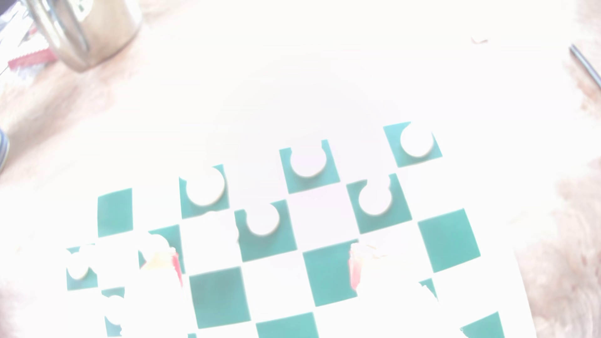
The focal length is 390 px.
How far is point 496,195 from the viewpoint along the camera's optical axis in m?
0.25

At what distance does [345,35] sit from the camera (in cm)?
32.6

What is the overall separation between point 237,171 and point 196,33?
0.557 feet

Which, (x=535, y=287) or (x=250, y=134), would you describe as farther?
(x=250, y=134)

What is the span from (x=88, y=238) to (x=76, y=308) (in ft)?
0.19

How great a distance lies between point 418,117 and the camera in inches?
10.99

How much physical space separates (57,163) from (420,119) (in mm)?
319

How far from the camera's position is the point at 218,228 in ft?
0.81

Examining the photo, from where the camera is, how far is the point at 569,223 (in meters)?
0.23

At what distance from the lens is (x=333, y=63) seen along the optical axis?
30.9 centimetres

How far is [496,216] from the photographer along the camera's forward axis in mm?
238

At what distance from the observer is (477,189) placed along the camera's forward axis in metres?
0.25

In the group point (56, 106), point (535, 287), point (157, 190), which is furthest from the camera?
point (56, 106)

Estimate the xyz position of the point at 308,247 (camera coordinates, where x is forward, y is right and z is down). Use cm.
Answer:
(23.7, -0.5, 4.3)

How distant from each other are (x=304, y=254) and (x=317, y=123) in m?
0.10

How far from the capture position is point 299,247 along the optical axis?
0.778 ft

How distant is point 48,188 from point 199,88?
173mm

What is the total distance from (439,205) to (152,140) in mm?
220

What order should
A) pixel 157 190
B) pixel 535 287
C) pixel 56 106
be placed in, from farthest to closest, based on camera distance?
1. pixel 56 106
2. pixel 157 190
3. pixel 535 287

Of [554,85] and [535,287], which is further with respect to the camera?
[554,85]

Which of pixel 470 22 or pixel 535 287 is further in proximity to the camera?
pixel 470 22

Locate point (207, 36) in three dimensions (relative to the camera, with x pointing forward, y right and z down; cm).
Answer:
(33.8, -10.4, -13.6)

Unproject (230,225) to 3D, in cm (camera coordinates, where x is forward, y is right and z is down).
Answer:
(24.6, -5.6, 3.2)
